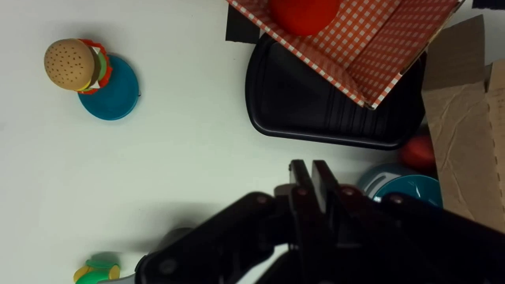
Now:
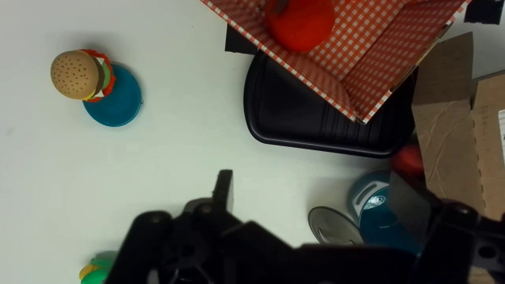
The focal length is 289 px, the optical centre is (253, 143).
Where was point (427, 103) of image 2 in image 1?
[438, 88]
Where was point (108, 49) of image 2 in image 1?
[105, 40]
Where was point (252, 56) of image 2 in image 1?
[254, 45]
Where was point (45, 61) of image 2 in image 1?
[40, 51]
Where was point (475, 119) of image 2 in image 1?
[490, 102]
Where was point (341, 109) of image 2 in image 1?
[349, 93]
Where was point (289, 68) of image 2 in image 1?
[294, 51]
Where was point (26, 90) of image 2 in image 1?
[19, 83]
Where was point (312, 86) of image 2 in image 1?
[318, 69]
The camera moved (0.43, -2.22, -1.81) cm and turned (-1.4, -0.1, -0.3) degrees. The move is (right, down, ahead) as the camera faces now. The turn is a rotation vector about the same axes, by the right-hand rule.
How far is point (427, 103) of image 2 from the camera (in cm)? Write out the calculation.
Match in image 1: (438, 88)
Lens distortion: small
With the camera's turn undone = (438, 88) rotated by (1.4, 0.1, 0.3) degrees = (440, 82)
Parallax in y = 82 - 103 = -21 px
Pixels from centre = 82 - 143 = -61 px
Depth = (focal length · move down - pixels from centre · move ahead) / parallax = (289 · (-2.22) - (-61) · (-1.81)) / (-21) = (-641.58 - 110.41) / (-21) = -751.99 / (-21) = 35.8 cm
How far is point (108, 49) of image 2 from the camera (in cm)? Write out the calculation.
Match in image 1: (105, 40)
Lens distortion: small
With the camera's turn undone = (105, 40) rotated by (1.4, 0.1, 0.3) degrees = (105, 31)
Parallax in y = 31 - 49 = -18 px
Pixels from centre = 31 - 143 = -112 px
Depth = (focal length · move down - pixels from centre · move ahead) / parallax = (289 · (-2.22) - (-112) · (-1.81)) / (-18) = (-641.58 - 202.72) / (-18) = -844.3 / (-18) = 46.9 cm
